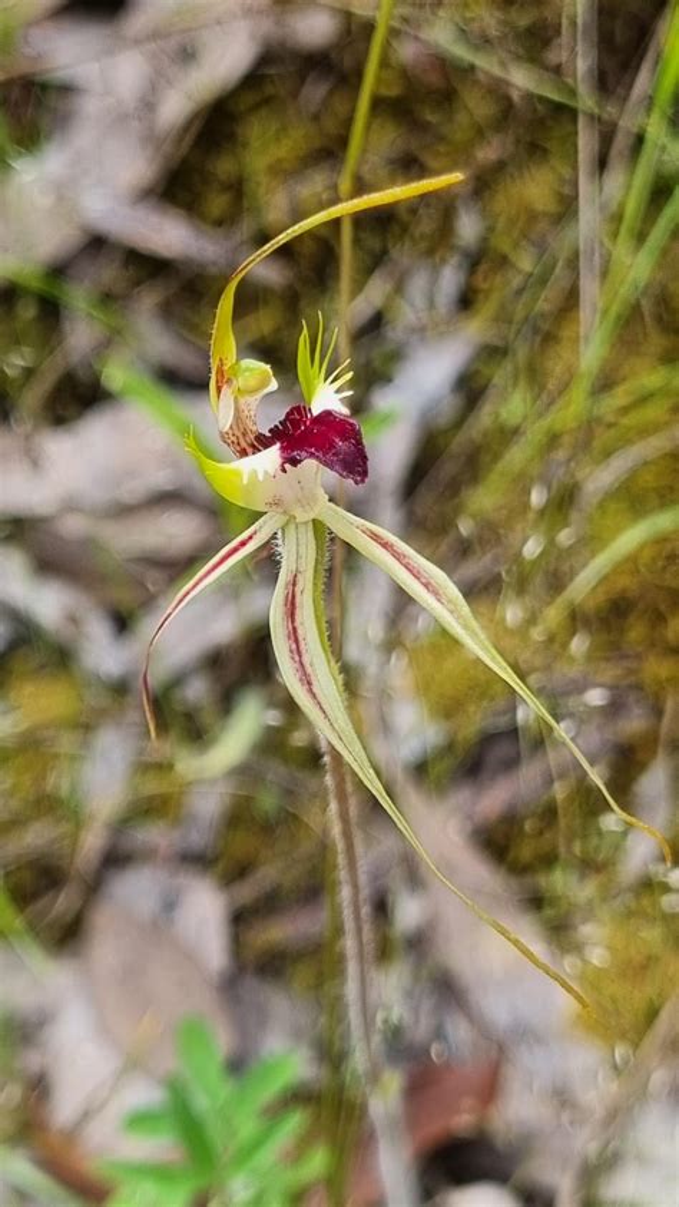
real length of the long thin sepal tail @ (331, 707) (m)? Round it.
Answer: 0.05
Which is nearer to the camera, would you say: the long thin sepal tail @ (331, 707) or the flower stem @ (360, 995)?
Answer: long thin sepal tail
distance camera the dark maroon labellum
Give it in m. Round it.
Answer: 0.18
